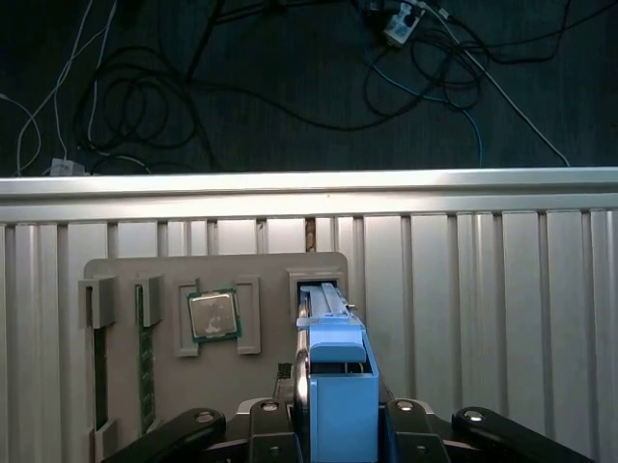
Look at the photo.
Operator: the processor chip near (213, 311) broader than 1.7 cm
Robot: yes
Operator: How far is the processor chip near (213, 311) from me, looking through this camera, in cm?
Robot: 28.9 cm, roughly.
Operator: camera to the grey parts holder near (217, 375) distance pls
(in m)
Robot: That's 0.298 m.
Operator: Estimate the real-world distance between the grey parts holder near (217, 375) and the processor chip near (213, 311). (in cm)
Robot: Approximately 5.3 cm.
